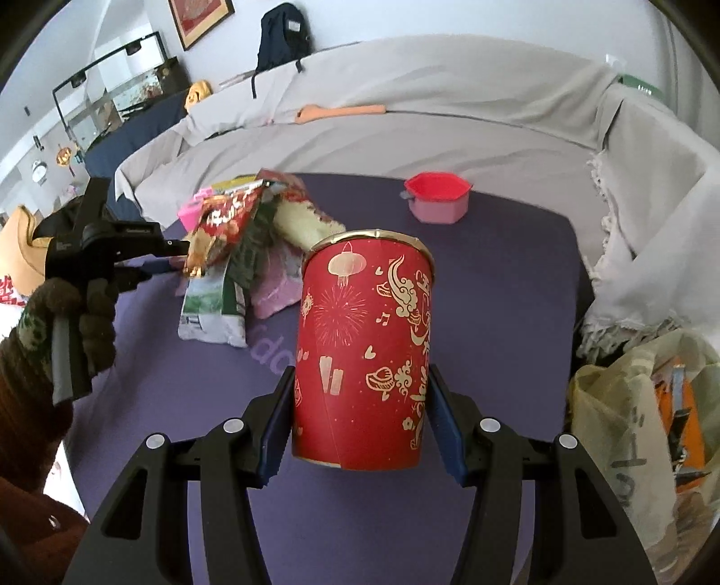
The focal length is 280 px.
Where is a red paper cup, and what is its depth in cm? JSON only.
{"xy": [365, 338], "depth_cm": 9.2}
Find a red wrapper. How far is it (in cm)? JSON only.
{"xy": [225, 221], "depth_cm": 20.0}
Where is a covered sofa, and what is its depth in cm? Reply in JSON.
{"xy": [405, 113], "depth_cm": 69.7}
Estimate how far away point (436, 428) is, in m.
0.09
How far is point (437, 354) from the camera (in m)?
0.17
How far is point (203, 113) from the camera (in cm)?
127.0
